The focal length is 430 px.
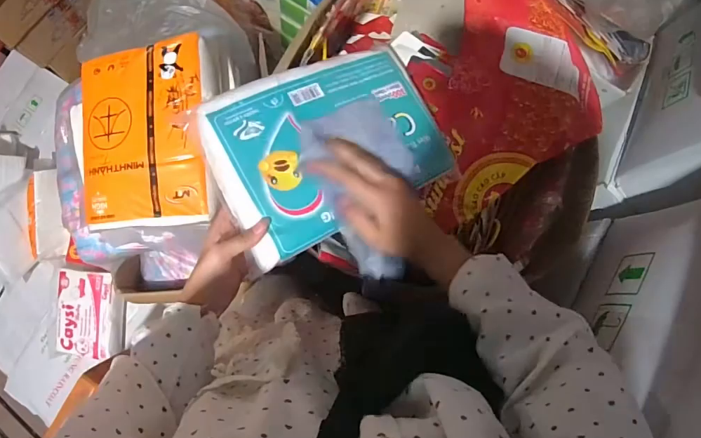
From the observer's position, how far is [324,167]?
0.46m

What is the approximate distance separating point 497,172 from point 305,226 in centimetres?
29.1

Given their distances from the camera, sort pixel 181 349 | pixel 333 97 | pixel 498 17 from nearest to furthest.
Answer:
pixel 181 349 < pixel 333 97 < pixel 498 17

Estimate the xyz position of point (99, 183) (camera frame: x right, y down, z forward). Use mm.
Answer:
(-389, -65, 597)

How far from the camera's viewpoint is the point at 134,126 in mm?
586

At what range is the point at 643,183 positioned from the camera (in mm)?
558

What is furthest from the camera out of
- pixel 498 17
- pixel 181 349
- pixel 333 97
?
pixel 498 17

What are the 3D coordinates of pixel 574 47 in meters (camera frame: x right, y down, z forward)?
(0.347, -0.265, 0.555)

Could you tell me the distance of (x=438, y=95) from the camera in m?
0.61

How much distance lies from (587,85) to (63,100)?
99.8 centimetres

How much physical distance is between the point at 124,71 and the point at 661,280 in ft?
2.53

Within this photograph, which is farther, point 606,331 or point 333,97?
point 333,97

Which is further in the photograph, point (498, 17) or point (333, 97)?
point (498, 17)

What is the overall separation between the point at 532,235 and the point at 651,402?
33.8 cm

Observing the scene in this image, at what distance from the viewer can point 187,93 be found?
592mm

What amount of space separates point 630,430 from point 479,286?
0.21 m

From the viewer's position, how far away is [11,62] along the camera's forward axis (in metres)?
1.34

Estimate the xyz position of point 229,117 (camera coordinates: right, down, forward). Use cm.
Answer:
(-12.8, -11.3, 44.8)

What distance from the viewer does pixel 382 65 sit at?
552mm

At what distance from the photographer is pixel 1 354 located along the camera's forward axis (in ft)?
3.84

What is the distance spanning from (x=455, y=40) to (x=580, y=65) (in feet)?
0.66

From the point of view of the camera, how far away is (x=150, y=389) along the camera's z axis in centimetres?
34.9
